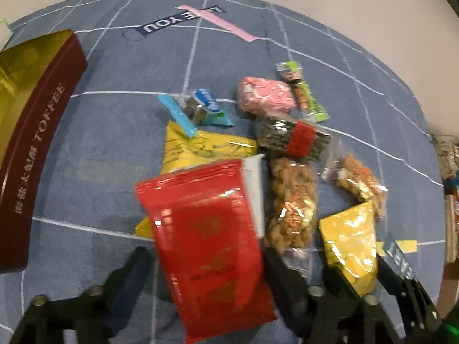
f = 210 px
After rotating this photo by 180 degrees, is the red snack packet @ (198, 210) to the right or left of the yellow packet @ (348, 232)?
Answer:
right
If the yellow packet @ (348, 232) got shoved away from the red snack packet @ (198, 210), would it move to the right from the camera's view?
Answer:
yes
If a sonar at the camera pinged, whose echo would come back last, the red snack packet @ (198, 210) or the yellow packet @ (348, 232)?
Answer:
the yellow packet
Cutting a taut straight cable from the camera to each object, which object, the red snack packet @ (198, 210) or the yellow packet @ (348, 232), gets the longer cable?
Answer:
the yellow packet
